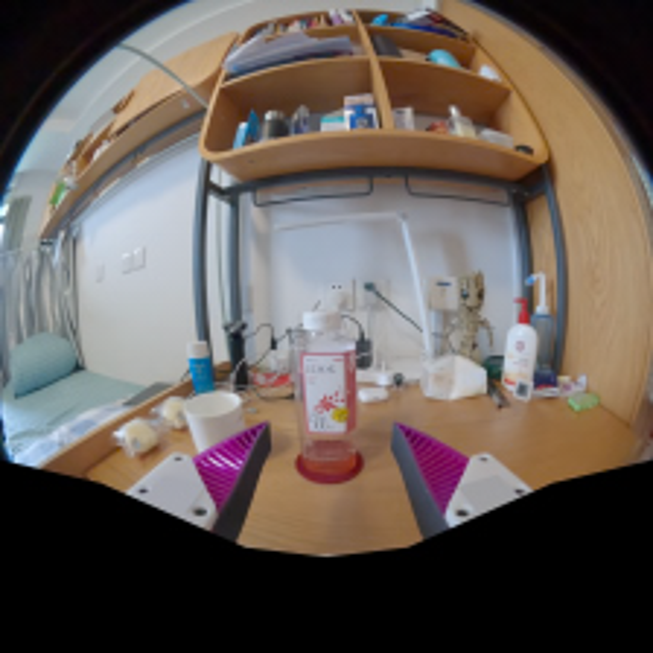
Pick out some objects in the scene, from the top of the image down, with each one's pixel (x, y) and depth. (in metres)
- white pump bottle: [520, 351], 0.400 m
- clear plastic bottle: [322, 354], 0.247 m
- blue bottle: [199, 357], 0.446 m
- white power strip: [412, 368], 0.593 m
- white tissue pack: [444, 377], 0.446 m
- wrapped cream-colored roll: [173, 409], 0.349 m
- white cup: [214, 415], 0.246 m
- wrapped cream-colored roll: [138, 435], 0.258 m
- white power strip: [173, 485], 0.069 m
- white power strip: [485, 485], 0.068 m

